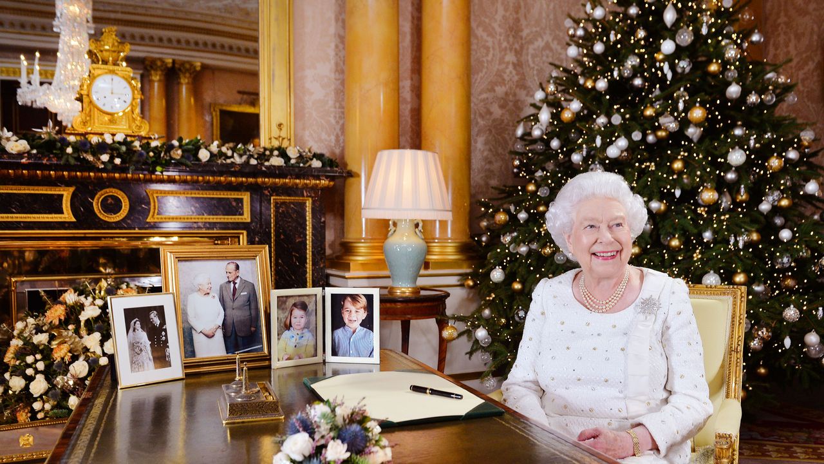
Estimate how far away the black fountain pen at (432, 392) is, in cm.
144.5
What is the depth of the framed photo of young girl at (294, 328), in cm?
175.0
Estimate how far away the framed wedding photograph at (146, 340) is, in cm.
153.0
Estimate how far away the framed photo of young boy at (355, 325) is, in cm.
178.1
